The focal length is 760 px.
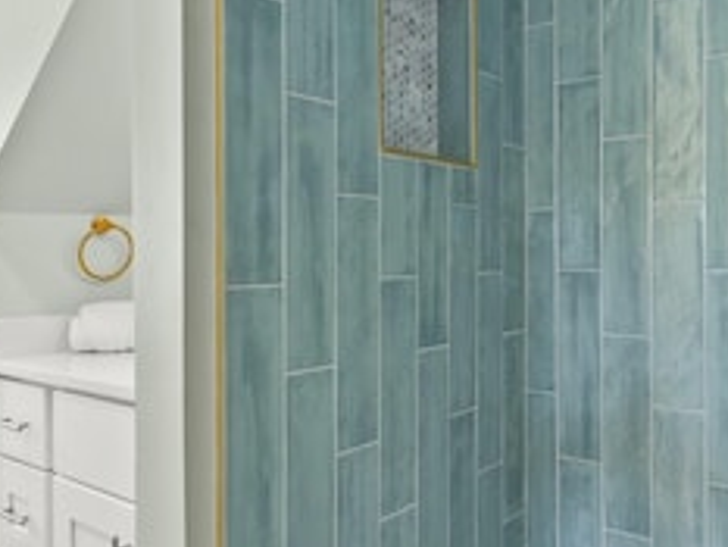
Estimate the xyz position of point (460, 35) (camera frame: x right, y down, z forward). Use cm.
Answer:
(20, -49, 154)

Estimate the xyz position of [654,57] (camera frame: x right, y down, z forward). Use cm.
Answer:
(56, -42, 144)

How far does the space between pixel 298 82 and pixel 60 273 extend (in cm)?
139

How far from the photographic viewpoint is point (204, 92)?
1.01 m

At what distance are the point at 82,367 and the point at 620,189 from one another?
4.31ft

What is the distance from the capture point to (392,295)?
130 cm

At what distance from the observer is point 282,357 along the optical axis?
109 centimetres

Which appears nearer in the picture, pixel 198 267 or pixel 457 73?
pixel 198 267

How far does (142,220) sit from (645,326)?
0.96 m

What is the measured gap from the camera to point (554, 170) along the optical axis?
5.25 feet

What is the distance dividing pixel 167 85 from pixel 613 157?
0.90 meters

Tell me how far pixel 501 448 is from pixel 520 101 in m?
0.74

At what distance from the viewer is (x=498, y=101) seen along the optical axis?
1584mm

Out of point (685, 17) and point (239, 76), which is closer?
point (239, 76)

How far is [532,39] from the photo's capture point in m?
1.63

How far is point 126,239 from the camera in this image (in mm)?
2401

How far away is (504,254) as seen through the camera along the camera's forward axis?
1603 mm

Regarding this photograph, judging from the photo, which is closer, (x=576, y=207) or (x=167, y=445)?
(x=167, y=445)

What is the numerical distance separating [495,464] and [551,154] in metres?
0.66

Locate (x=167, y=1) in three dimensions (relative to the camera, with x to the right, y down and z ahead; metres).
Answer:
(-0.26, -0.36, 1.03)

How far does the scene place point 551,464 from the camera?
1.63 meters
